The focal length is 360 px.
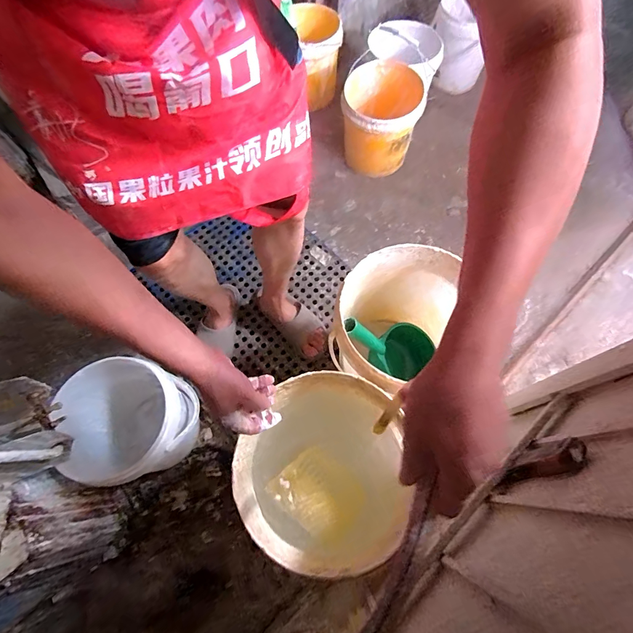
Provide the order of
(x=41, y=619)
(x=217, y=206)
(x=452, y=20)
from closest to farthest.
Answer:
(x=217, y=206) < (x=41, y=619) < (x=452, y=20)

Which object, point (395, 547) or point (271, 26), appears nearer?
point (271, 26)

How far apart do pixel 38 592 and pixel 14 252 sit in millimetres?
784

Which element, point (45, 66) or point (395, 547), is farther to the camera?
point (395, 547)

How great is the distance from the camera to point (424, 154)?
4.875ft

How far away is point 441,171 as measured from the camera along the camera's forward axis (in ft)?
4.592

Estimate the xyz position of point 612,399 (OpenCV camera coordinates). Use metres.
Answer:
(0.325, 0.092, 0.390)

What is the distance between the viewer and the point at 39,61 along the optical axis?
0.391m

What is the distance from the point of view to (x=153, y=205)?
0.521m

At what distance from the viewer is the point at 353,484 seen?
64.7 cm

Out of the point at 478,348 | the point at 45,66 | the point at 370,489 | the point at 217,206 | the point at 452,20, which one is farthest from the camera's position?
the point at 452,20

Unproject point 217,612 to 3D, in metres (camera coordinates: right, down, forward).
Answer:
(-0.223, 0.665, 0.797)

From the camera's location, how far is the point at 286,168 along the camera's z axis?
0.580 m

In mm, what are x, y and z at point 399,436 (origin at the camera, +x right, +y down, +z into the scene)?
(155, 224, 666)

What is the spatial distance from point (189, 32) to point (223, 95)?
71 mm

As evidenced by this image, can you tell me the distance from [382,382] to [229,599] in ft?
2.074

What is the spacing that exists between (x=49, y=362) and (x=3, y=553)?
2.142 ft

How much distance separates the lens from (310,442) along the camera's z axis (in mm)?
679

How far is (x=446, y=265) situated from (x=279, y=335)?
52.0 cm

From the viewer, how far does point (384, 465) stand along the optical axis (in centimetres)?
65.2

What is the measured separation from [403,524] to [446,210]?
41.59 inches

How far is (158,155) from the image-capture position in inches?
20.12
